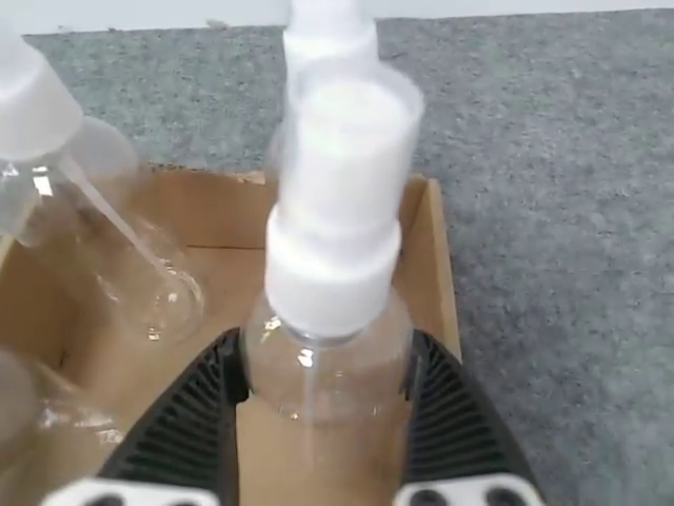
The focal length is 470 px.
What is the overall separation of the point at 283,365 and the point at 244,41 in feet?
1.009

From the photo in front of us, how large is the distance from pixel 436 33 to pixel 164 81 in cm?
19.3

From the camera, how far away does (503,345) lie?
7.98 inches

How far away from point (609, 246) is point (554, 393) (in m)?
0.082

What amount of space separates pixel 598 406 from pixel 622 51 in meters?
0.250

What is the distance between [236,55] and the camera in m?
0.345

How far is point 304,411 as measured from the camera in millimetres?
118

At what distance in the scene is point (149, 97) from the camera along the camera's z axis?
1.060ft

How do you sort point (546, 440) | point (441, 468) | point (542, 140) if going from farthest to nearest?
point (542, 140) → point (546, 440) → point (441, 468)

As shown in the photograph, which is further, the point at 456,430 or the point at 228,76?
the point at 228,76

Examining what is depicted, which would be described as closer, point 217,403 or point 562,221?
point 217,403

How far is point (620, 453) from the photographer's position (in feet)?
0.586

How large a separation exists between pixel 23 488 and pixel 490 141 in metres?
0.278

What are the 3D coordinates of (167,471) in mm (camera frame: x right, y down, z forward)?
(-30, 37, 81)

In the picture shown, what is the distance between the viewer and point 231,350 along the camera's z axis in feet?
0.380

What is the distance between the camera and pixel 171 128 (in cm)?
30.8

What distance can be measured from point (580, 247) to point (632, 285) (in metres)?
0.027

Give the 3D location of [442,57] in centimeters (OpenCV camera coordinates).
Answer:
(6.5, -13.2, 32.0)

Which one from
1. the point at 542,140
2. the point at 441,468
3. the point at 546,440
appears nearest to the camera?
the point at 441,468

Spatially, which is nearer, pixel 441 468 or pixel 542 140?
pixel 441 468

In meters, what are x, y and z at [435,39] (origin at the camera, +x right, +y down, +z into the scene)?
(0.062, -0.148, 0.331)

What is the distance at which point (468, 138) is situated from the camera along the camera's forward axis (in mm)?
278

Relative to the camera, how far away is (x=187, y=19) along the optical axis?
354 millimetres
